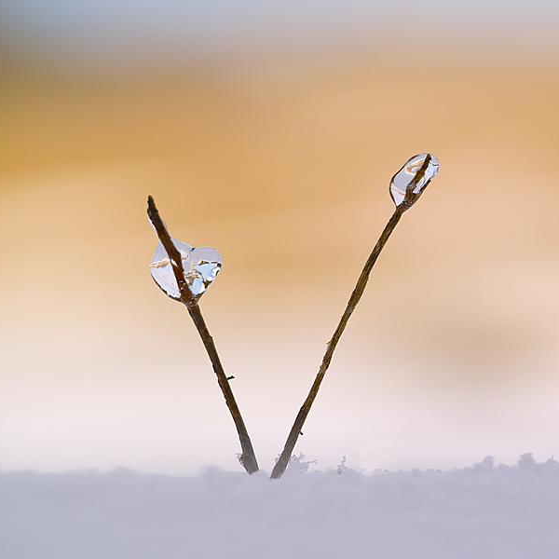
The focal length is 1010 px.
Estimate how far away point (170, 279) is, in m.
0.081
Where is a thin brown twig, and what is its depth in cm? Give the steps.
Position in the image: (344, 319)
Edge pixels: (271, 478), (428, 156)
Apparent span = √((428 - 271)² + (478 - 156)²) = 358 px
True span ≈ 3.0 cm
Depth = focal length × true span / apparent span = 1010 × 3.0 / 358 = 8.5 cm
